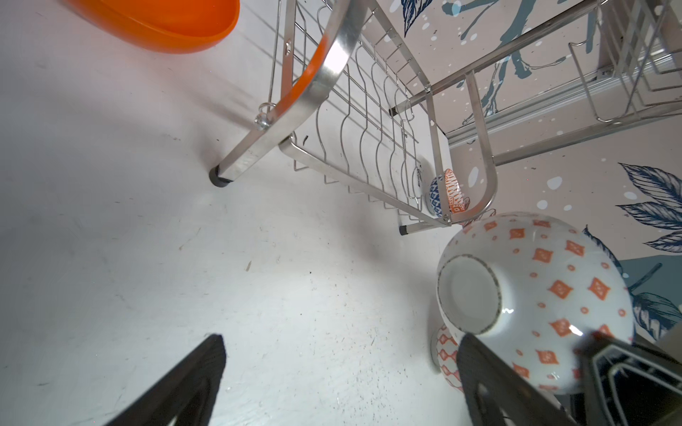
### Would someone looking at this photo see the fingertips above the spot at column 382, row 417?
Yes.

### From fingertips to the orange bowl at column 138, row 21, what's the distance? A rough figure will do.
Distance is 18 cm.

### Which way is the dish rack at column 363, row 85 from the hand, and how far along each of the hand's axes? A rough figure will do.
You'd move 5 cm right, 8 cm up and 40 cm forward.

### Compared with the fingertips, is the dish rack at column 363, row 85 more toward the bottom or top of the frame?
The dish rack at column 363, row 85 is closer to the top edge than the fingertips.

